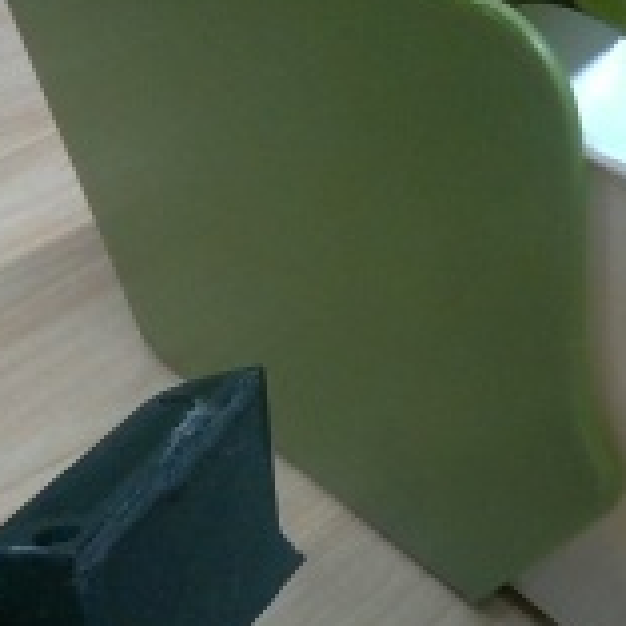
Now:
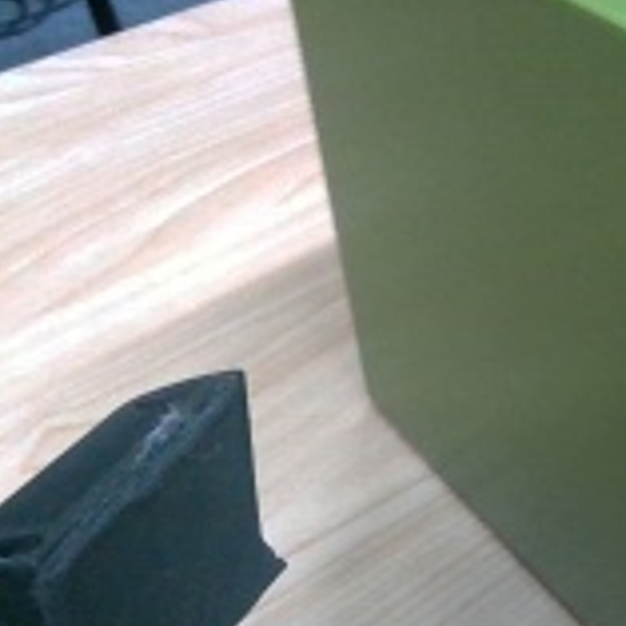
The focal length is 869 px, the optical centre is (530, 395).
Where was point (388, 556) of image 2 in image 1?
hidden
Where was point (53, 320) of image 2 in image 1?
out of view
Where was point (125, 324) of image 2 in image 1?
out of view
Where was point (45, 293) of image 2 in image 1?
out of view
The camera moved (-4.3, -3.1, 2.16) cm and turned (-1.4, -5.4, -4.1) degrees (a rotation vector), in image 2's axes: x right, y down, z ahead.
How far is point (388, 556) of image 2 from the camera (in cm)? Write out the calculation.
Same point in image 1: hidden, so can't triangulate
Estimated depth ~ 19.5 cm
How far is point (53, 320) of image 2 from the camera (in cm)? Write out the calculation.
Same point in image 1: out of view, so can't triangulate
Estimated depth ~ 24.4 cm
